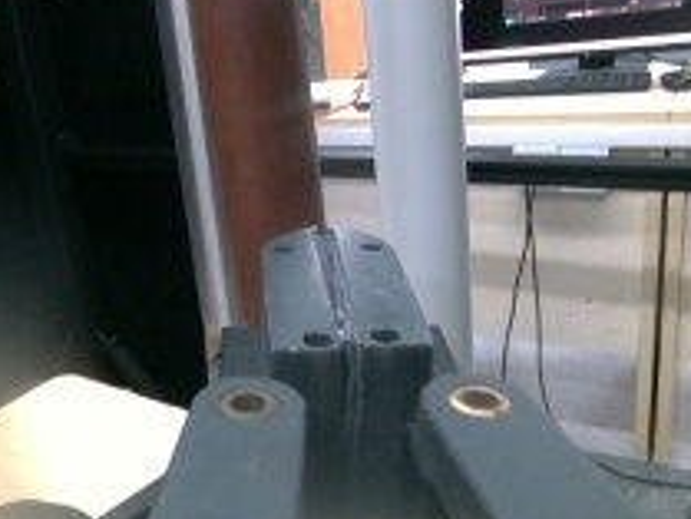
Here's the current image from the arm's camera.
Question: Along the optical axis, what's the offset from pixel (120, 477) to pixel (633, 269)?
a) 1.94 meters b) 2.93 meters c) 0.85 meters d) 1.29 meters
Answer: c) 0.85 meters

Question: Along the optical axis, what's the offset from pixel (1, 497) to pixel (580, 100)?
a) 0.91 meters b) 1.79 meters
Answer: a) 0.91 meters

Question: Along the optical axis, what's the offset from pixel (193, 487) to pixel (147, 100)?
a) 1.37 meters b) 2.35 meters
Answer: a) 1.37 meters

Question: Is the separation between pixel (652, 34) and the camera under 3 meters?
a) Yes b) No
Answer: a) Yes

